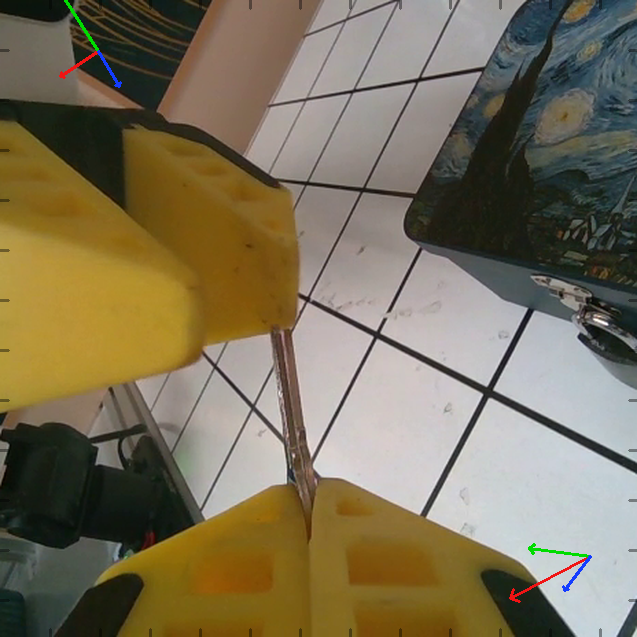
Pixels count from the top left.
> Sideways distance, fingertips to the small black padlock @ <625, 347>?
0.117 m right
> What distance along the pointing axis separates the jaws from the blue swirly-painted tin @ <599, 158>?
0.119 m
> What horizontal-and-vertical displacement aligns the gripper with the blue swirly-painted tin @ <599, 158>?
0.101 m right and 0.038 m up
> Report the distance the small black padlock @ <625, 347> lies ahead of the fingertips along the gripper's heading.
0.101 m
